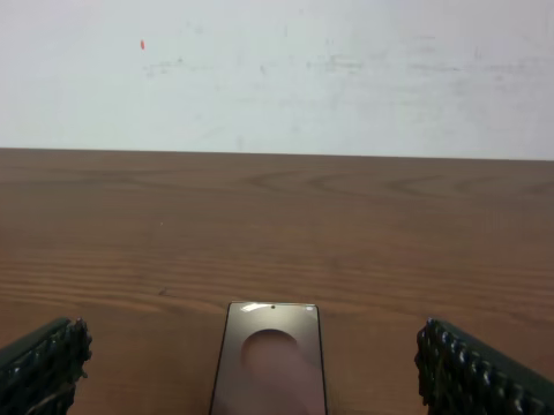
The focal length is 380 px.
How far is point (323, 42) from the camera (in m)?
0.532
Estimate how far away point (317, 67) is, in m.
0.550
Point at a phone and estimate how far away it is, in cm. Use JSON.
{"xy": [269, 379], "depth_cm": 26.7}
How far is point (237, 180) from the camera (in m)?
0.535
